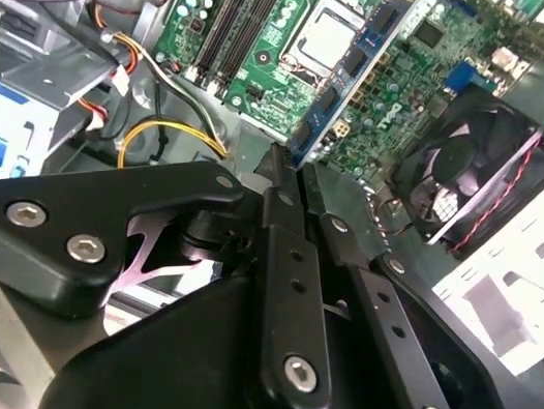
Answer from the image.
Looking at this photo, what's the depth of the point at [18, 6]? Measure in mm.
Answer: About 272 mm
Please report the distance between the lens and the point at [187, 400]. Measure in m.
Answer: About 0.060 m
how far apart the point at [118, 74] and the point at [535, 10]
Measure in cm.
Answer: About 31.8 cm
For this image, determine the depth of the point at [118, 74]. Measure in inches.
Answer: About 10.7 in
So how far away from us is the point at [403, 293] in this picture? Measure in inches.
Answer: About 4.4 in
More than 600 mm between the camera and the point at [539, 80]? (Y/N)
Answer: N
